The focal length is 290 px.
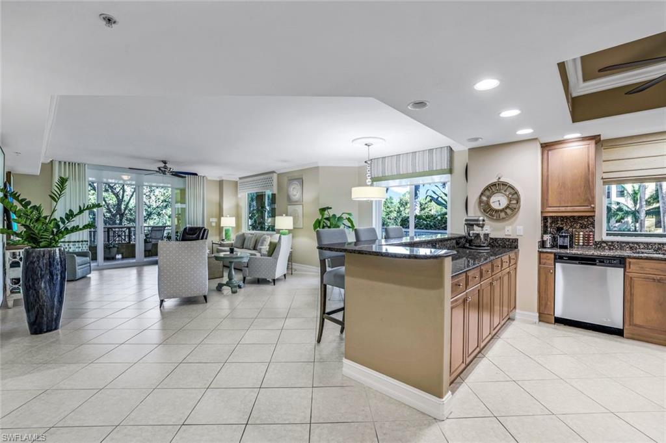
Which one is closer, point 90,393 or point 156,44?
point 156,44

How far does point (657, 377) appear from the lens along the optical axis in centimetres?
224

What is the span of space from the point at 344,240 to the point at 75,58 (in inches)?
101

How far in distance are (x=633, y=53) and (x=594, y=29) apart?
1.38m

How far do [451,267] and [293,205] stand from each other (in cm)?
526

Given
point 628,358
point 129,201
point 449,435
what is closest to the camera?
point 449,435

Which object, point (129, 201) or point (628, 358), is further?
point (129, 201)

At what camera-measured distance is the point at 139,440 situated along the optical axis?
1580 mm

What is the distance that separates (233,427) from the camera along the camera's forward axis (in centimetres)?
168

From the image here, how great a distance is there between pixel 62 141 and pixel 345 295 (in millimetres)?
5566

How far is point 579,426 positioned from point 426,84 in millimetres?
2402

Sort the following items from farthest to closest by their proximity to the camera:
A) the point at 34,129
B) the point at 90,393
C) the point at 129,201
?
the point at 129,201, the point at 34,129, the point at 90,393

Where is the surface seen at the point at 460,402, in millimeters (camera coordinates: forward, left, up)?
(1948, -868, -1236)

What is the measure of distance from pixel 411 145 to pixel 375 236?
2.02 metres

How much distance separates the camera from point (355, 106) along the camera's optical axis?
3.18 metres

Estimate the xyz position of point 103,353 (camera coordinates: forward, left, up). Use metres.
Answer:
(2.59, 2.09, -1.20)

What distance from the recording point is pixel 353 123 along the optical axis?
3.77 m

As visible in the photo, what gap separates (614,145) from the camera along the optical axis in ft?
11.5

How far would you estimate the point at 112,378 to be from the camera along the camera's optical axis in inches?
86.4

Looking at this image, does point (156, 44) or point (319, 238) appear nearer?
point (156, 44)

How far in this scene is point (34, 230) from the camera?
305 cm

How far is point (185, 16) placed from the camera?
1.41 m

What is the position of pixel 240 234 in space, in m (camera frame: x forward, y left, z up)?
(7.31, 2.36, -0.32)
